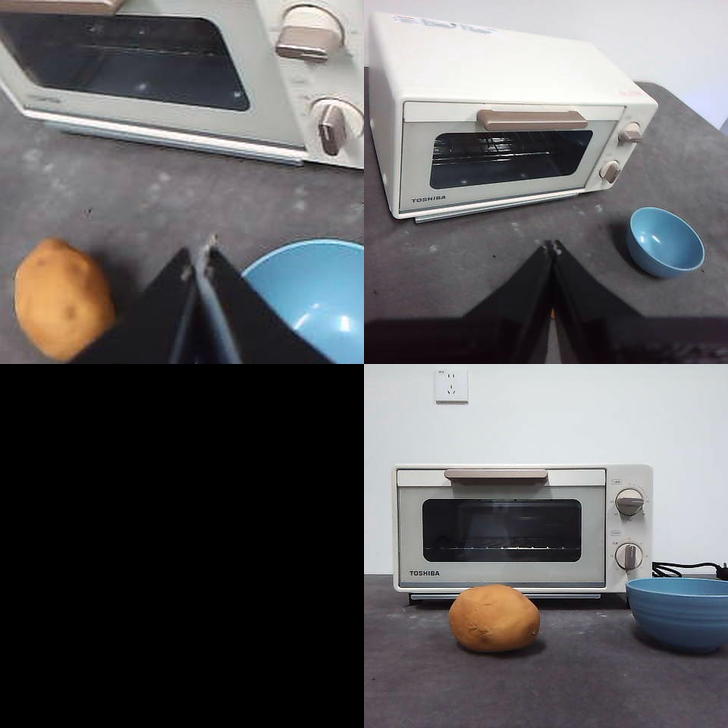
I want to know how far pixel (77, 360) is from the camera. In cm, please.

~8.9 cm

What's the camera-distance offset of pixel (162, 200) beyond pixel (63, 320)? In cm, please.

~10.4 cm

Could you check if the potato at (63, 297) is closer to the camera than 90 cm? True or false?

true

Has pixel (235, 129) got more than 100 cm of space between it and the camera? True or false?

false

Work out which of pixel (44, 103) and the blue bowl at (345, 311) is closer to the camera.

the blue bowl at (345, 311)

Range to pixel (228, 184)? In cm, please.

~52.7 cm

How far away from the viewer does pixel (56, 213) sit? In cm, please.

~57.5 cm

